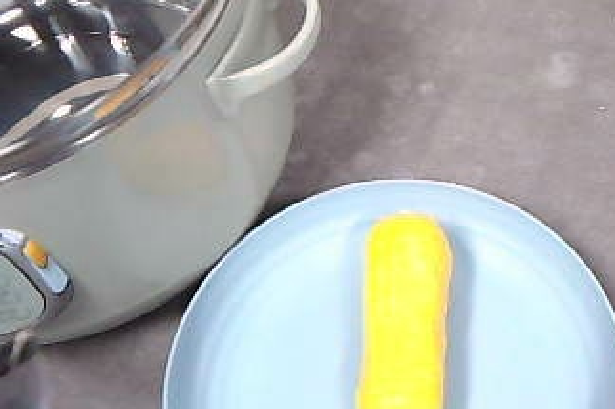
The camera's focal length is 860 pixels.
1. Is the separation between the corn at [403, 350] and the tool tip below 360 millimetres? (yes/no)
yes
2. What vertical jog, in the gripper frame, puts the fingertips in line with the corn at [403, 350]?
120 millimetres down
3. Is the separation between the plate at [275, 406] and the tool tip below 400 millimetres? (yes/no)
yes
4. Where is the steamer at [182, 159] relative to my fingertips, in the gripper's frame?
69 millimetres to the left, 45 millimetres down, 225 millimetres forward
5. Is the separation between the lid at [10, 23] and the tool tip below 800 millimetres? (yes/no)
yes
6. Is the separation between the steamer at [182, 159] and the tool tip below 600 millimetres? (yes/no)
yes
